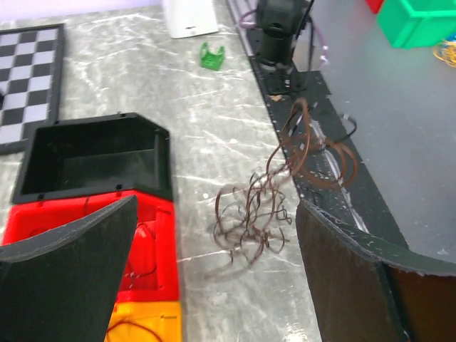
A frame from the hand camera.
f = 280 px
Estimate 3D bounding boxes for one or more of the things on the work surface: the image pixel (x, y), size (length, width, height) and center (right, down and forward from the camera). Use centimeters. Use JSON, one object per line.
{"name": "black plastic bin", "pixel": [71, 158], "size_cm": [17.3, 11.6, 8.2], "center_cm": [-16.9, -0.3, 38.3]}

